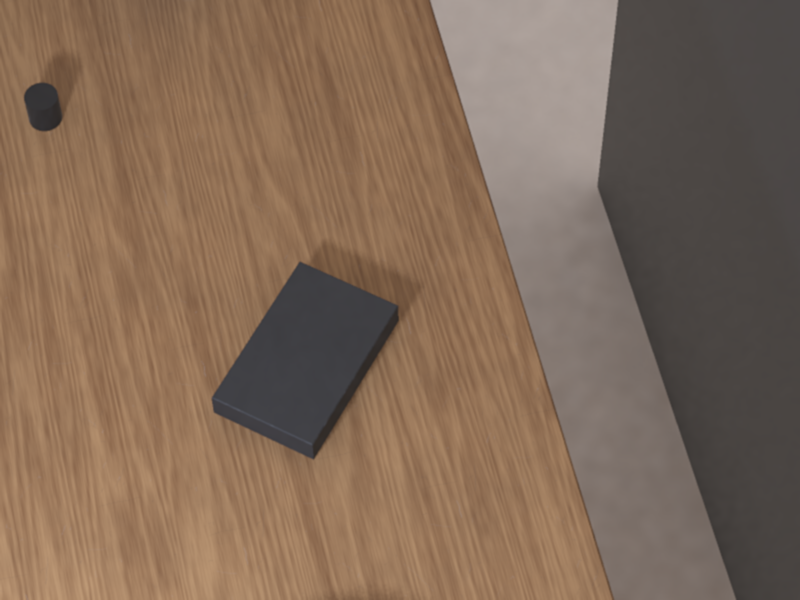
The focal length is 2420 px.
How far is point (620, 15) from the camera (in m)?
2.758
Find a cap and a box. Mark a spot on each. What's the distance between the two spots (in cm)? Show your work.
Cap: at (43, 106), depth ≈ 201.3 cm
Box: at (305, 360), depth ≈ 189.2 cm
Offset in the image plane ≈ 30.5 cm
Depth offset = 201.3 - 189.2 = 12.1 cm
Straight-line distance = sqrt(offset in the image plane^2 + depth offset^2) = sqrt(30.5^2 + 12.1^2) = 32.8 cm
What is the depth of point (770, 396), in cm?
244.6
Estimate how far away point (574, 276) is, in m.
3.012
